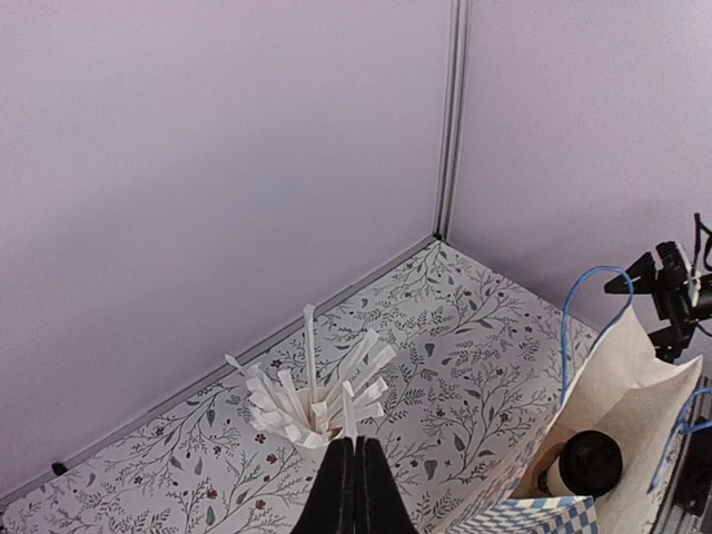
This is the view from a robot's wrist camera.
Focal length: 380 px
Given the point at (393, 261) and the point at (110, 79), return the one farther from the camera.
the point at (393, 261)
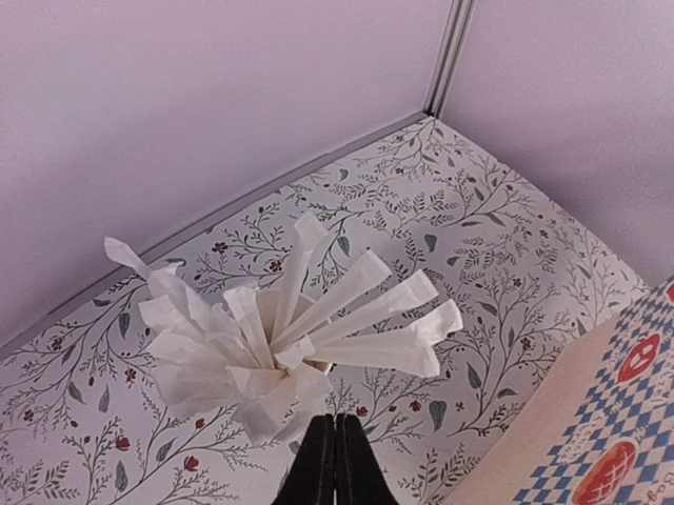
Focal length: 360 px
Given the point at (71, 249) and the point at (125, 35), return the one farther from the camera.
the point at (71, 249)
